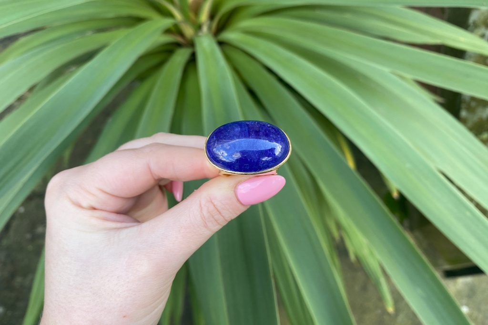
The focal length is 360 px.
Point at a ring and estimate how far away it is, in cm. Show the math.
Pixel: (248, 148)
Edges: (205, 149), (290, 148)
Size in the image = √((290 − 205)² + (149 − 148)²) = 85 px
True size ≈ 2.9 cm
Distance = focal length × true size ÷ size in the image = 360 × 2.9 ÷ 85 = 12.3 cm
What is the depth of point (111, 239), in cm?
13.5
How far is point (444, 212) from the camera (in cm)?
14.8
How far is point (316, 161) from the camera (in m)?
0.178
